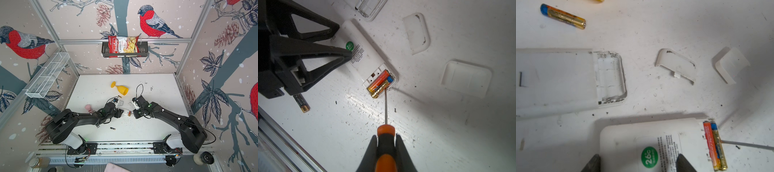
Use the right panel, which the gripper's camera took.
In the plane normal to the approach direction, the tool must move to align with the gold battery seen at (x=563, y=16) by 7.6 cm to the left and 9.5 cm up.
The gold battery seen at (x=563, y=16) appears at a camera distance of 12.6 cm.
